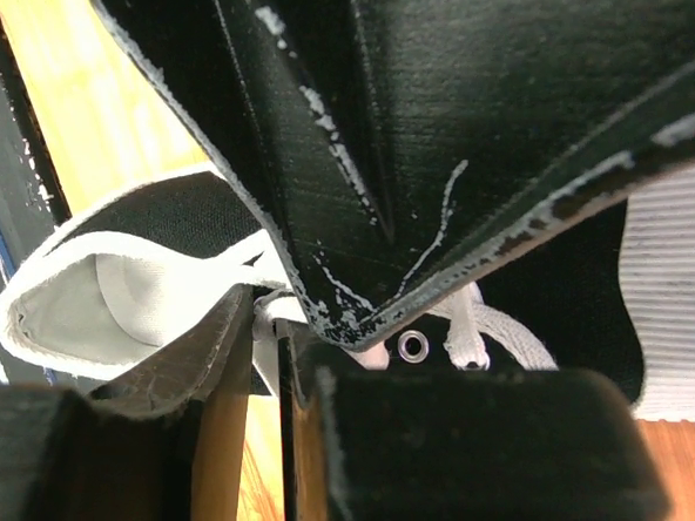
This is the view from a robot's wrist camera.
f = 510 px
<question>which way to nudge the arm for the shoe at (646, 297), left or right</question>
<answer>right</answer>
